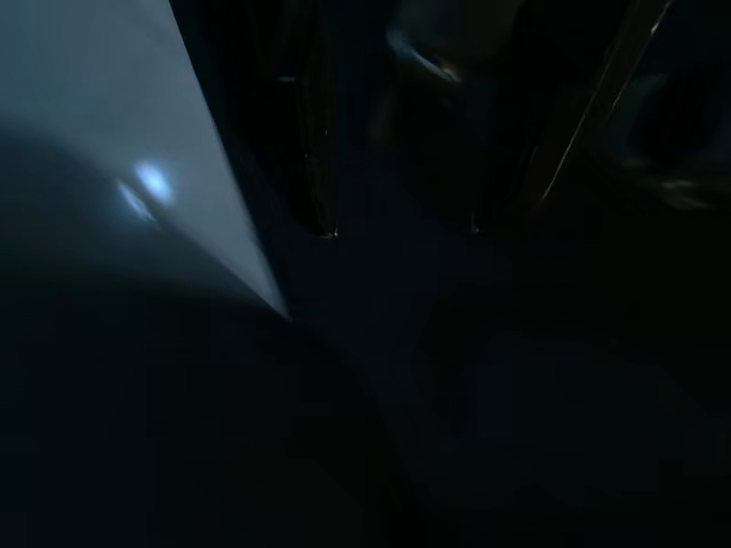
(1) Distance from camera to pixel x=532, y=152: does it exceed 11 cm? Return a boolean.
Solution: False
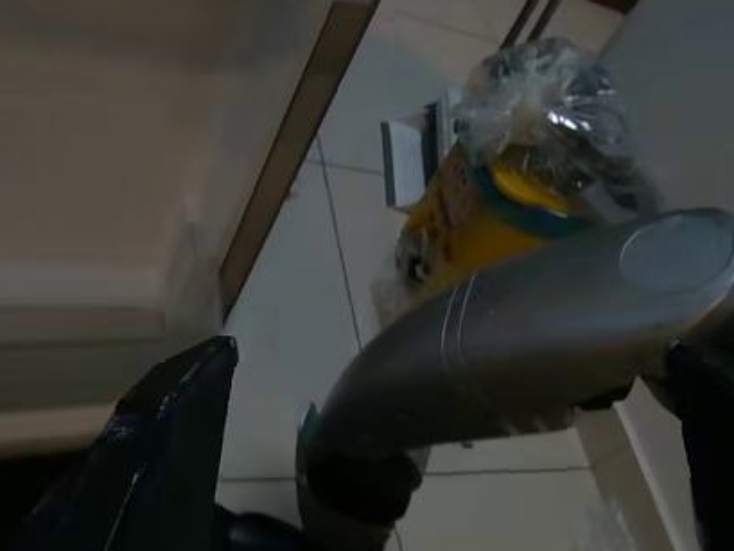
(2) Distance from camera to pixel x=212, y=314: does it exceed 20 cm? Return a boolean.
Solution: True
